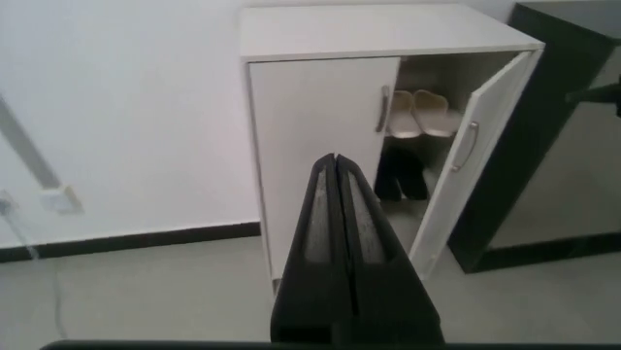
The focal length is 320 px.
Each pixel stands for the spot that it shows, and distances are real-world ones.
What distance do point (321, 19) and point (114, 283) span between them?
1.050 meters

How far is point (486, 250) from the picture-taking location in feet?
3.337

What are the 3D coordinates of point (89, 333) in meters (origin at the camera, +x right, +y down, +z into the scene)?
(-0.653, 0.463, 0.942)

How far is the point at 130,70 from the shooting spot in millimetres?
752

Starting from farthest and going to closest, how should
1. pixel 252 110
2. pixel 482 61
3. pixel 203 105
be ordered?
1. pixel 203 105
2. pixel 482 61
3. pixel 252 110

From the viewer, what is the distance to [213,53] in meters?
0.758

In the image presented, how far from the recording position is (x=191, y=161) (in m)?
0.951

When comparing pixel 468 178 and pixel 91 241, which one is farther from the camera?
pixel 91 241

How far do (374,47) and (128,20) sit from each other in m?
0.537

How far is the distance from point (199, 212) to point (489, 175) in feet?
3.047

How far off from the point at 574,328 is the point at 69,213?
1684 mm

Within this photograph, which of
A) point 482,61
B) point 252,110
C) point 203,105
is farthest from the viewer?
point 203,105

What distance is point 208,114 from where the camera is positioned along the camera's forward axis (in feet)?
2.815

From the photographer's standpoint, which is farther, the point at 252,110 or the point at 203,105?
the point at 203,105

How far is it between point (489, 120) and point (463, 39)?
16.7 centimetres

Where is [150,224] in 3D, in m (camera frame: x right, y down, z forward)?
(-0.547, 0.158, 1.098)

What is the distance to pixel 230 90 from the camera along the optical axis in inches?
32.41

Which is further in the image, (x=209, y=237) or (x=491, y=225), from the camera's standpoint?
(x=209, y=237)

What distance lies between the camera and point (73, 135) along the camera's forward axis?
0.837 meters

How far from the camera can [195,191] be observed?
1.031 metres

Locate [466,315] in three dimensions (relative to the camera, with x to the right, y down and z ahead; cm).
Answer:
(51.7, 45.3, 104.9)

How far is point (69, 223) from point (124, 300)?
0.312m

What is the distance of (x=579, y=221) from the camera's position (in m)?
1.047
